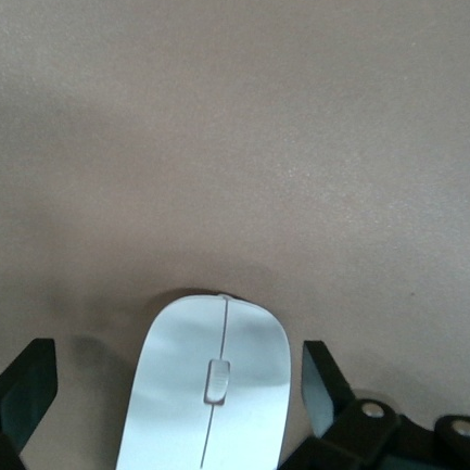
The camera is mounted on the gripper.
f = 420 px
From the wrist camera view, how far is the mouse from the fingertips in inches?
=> 1.3 in
